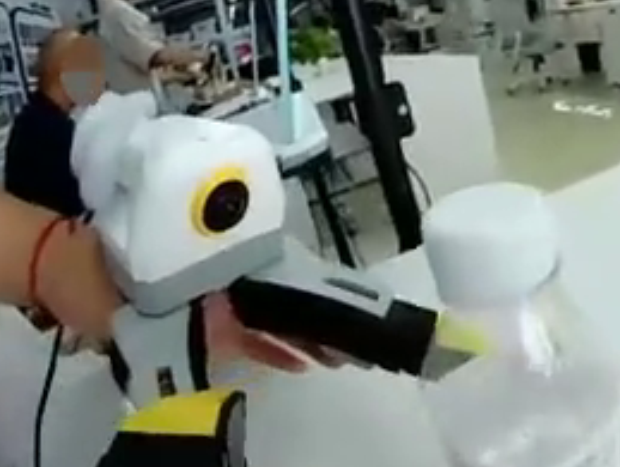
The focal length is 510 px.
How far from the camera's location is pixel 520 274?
0.342 feet

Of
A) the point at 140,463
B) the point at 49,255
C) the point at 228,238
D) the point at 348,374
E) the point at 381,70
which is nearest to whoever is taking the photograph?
the point at 140,463

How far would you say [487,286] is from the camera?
107 millimetres

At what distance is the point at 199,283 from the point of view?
206mm

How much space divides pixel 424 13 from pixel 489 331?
5.443 metres

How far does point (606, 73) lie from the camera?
3543 mm

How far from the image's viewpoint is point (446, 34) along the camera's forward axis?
15.931ft

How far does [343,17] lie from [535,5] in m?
5.005

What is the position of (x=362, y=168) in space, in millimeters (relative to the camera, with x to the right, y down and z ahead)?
(306, -376, 2931)

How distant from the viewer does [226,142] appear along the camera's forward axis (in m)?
0.189

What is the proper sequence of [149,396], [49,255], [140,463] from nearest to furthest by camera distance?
[140,463], [149,396], [49,255]

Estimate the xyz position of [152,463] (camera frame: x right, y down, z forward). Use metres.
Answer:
(-0.035, 0.045, 0.090)

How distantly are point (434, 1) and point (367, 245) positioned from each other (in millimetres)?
3823

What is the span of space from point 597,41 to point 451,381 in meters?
4.688

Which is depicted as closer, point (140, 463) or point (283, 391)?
point (140, 463)

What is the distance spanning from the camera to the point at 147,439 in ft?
0.324

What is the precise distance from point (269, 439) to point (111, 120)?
0.747ft

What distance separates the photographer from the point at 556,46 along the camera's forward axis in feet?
13.265

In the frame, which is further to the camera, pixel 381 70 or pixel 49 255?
pixel 381 70

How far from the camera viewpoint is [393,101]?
0.529 m

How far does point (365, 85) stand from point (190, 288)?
1.247 ft

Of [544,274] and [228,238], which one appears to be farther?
[228,238]

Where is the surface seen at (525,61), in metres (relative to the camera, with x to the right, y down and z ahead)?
(1.999, -1.655, 4.287)
